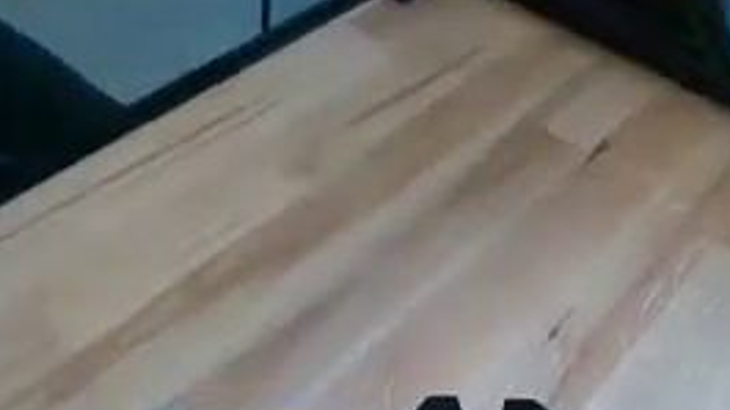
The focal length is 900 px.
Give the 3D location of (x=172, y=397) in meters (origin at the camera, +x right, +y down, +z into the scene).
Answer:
(-0.079, 0.080, 0.367)

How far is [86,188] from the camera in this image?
0.459m

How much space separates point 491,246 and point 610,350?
0.266ft

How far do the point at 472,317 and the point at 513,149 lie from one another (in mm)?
127

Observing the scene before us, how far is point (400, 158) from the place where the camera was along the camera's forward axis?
0.489 meters

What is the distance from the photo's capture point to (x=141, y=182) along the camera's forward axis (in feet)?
1.523

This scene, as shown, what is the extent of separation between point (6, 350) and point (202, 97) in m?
0.195

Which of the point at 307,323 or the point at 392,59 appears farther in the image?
the point at 392,59

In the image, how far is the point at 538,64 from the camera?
560 mm

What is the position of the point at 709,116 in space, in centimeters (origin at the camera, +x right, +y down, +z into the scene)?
(20.7, -5.3, 53.0)

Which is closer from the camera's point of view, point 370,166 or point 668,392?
point 668,392

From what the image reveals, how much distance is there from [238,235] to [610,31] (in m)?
0.284

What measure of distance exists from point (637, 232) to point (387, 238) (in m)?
0.130

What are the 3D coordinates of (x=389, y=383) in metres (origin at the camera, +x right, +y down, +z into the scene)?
(0.011, 0.077, 0.378)

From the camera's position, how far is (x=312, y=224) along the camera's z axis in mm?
448

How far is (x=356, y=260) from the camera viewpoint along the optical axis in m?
0.432

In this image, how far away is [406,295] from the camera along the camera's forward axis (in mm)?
415

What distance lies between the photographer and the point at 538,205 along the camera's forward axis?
46.7 centimetres

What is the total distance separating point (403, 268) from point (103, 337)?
140 mm

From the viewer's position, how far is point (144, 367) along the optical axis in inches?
14.91
